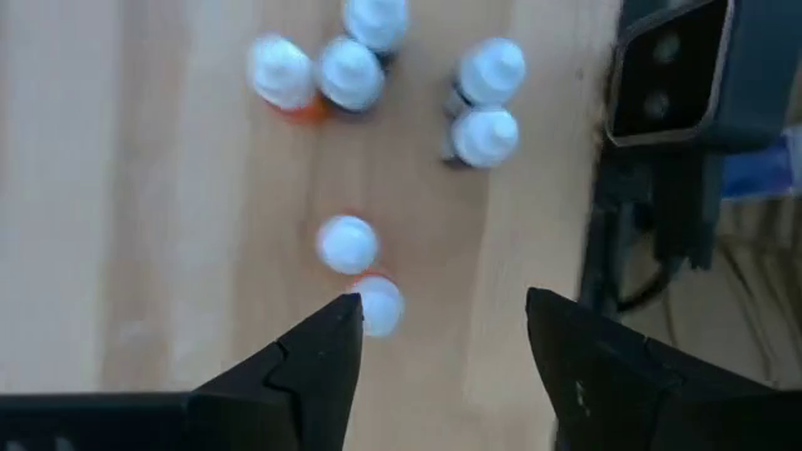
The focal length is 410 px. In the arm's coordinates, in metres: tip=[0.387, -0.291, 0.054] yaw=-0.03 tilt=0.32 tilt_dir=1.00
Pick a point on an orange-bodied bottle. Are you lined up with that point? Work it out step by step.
Orange-bodied bottle: pixel (280, 63)
Spot straight below the gripper: (408, 268)
Offset right in the image ~ -0.042 m
Offset up in the image ~ 0.066 m
Image right, in the arm's axes = (cos(yaw), sin(yaw)) = (cos(-0.03), sin(-0.03)) = (1.000, -0.030)
Image up, in the arm's axes = (-sin(yaw), cos(yaw)) = (0.030, 1.000)
Move = offset right * image right + offset up * image up = -0.042 * (1.000, -0.030) + 0.066 * (0.030, 1.000) = (-0.040, 0.067) m
Target = tip + move = (0.387, -0.291) + (-0.040, 0.067) = (0.347, -0.224) m
Distance to move = sqrt((-0.040)**2 + 0.067**2) = 0.078 m
Lined up (within 0.02 m)? 0.078 >= 0.02, so no
